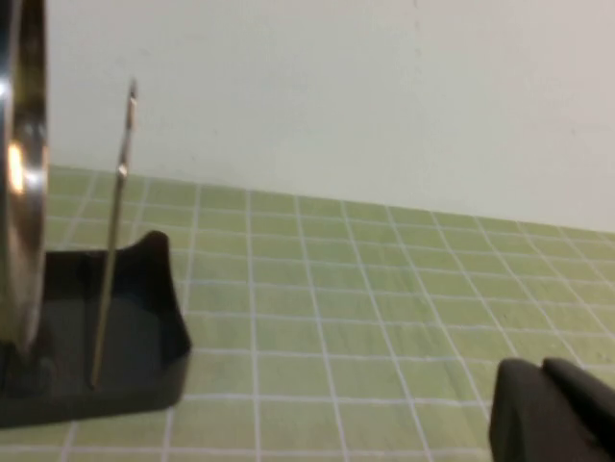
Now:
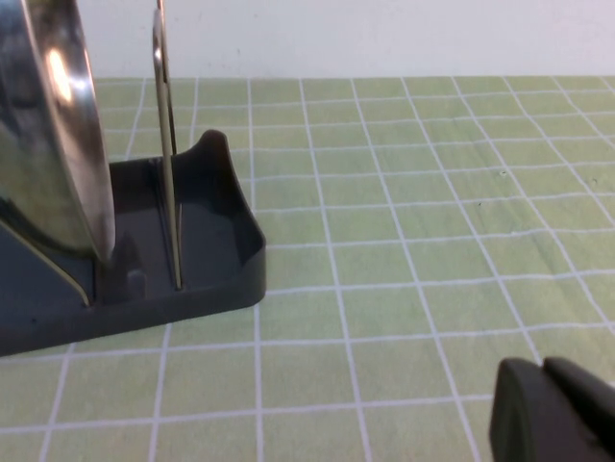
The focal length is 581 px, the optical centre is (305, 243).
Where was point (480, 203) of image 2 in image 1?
[401, 326]
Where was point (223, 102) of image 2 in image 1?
[170, 203]
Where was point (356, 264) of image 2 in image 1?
[278, 374]
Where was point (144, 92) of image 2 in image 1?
[94, 184]
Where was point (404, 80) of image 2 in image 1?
[343, 203]
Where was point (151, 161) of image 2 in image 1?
[88, 253]
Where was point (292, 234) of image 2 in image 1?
[219, 338]
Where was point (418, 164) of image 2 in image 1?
[347, 282]
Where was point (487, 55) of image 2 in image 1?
[419, 191]
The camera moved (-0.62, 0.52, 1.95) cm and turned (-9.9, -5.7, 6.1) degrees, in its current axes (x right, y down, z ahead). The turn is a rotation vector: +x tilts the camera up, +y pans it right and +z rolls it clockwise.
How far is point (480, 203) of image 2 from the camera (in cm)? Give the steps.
In image 1: (401, 326)
Lens distortion: small
With the camera's turn undone = (401, 326) rotated by (9.9, 5.7, -6.1) degrees = (464, 212)
Disparity in x = 464 - 480 = -16 px
Pixels from centre = 464 - 305 = 159 px
Depth = (focal length × move right - pixels from centre × move ahead) / disparity = (581 × (-0.62) - 159 × 1.95) / (-16) = (-360.22 - 310.05) / (-16) = -670.27 / (-16) = 41.9 cm
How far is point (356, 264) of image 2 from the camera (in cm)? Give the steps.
In image 1: (278, 374)
Lens distortion: small
With the camera's turn undone = (278, 374) rotated by (9.9, 5.7, -6.1) degrees = (344, 271)
Disparity in x = 344 - 356 = -12 px
Pixels from centre = 344 - 305 = 39 px
Depth = (focal length × move right - pixels from centre × move ahead) / disparity = (581 × (-0.62) - 39 × 1.95) / (-12) = (-360.22 - 76.05) / (-12) = -436.27 / (-12) = 36.4 cm
